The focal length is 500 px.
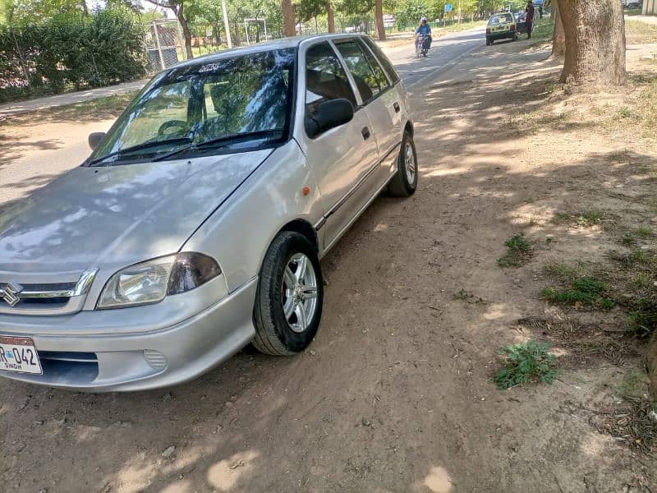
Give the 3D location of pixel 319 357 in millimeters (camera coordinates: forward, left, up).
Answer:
(3107, 53, -684)

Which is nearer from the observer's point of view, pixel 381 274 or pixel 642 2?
pixel 381 274

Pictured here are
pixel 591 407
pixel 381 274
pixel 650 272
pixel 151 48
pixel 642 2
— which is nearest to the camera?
pixel 591 407

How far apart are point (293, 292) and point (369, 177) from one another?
1.63 meters

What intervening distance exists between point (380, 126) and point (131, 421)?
10.4 ft

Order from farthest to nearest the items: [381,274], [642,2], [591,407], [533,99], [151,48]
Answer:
[642,2]
[151,48]
[533,99]
[381,274]
[591,407]

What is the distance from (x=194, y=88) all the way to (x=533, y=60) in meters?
15.9

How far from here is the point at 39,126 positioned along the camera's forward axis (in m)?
13.4

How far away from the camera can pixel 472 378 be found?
273 cm

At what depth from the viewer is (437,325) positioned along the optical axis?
325 cm

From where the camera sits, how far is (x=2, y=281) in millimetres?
2473

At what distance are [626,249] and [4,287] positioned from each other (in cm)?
407

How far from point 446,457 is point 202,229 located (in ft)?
5.09

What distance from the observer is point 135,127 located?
3773 mm

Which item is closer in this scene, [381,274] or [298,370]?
[298,370]

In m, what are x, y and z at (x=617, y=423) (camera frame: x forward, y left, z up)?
(2.27, -1.31, -0.80)

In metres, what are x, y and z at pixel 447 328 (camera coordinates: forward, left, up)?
(3.21, -0.77, -0.52)

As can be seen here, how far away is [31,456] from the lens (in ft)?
8.54

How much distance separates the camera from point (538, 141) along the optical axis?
7.15 m

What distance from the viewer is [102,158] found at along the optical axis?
142 inches

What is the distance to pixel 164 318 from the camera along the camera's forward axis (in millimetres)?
2268

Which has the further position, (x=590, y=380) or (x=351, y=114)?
(x=351, y=114)

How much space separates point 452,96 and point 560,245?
891 centimetres
